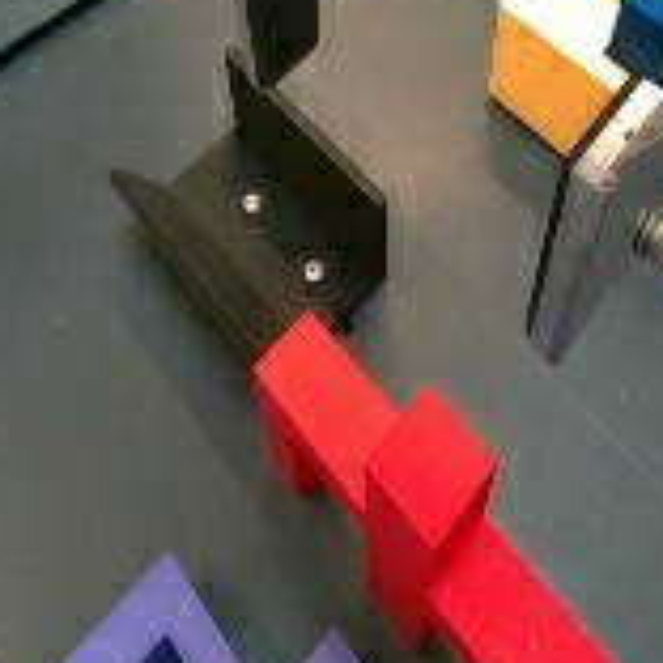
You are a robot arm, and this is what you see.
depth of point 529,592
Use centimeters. Looks like 22.1 centimeters.
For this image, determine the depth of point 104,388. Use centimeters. Its depth is about 34.1 centimeters.
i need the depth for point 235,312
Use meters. Roughly 0.314 meters from the viewpoint.
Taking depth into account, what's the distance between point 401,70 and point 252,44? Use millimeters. Straight line: 273 millimeters.
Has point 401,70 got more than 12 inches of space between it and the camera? yes
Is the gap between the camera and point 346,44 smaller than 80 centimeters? yes
